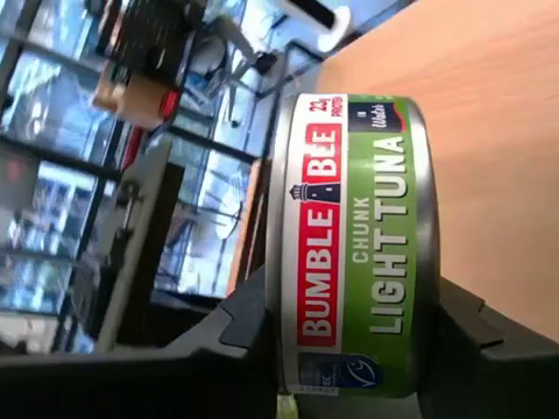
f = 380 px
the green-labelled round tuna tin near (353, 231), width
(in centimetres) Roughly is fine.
3 centimetres
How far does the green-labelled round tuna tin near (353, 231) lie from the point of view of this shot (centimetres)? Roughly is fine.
7 centimetres
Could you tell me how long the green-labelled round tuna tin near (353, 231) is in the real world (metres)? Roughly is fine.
0.07 metres
